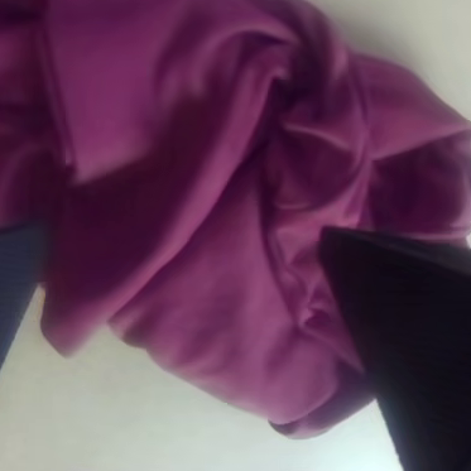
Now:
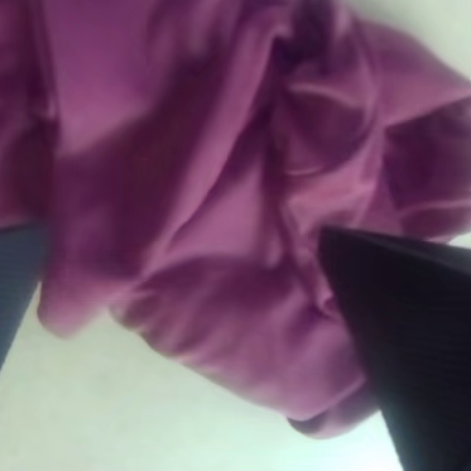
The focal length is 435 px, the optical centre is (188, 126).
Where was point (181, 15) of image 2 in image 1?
[182, 60]
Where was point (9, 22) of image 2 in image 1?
[18, 53]
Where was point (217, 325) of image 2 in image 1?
[211, 343]
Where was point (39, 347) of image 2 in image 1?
[39, 356]
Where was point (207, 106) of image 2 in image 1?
[205, 147]
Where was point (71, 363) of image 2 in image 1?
[74, 368]
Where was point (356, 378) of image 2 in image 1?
[330, 388]
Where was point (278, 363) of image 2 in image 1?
[263, 375]
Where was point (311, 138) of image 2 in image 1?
[302, 174]
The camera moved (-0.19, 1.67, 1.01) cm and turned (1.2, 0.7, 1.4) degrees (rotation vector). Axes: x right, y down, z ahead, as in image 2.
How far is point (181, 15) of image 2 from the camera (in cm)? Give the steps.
Same point in image 1: (182, 60)
Lens distortion: small
Without the rotation = (182, 60) rotated by (-1.2, -0.7, -1.4) degrees = (175, 70)
Shift in y = 70 − 15 = 55 px
Pixels from centre = 70 − 126 = -56 px
Depth = (focal length × move down − pixels from centre × move ahead) / shift = (435 × 1.67 − (-56) × 1.01) / 55 = (726.45 − (-56.56)) / 55 = 783.01 / 55 = 14.2 cm
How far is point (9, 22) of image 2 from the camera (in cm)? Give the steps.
Same point in image 1: (18, 53)
Lens distortion: too large to triangulate
Estimated depth ≈ 16.9 cm
